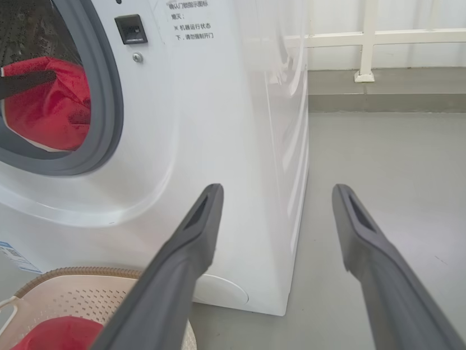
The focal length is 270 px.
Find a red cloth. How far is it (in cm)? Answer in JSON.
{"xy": [50, 108], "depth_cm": 33.3}
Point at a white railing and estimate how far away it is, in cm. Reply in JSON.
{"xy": [415, 35], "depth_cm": 97.1}
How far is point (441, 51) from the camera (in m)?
1.060
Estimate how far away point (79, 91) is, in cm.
33.1
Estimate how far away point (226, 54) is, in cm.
20.0
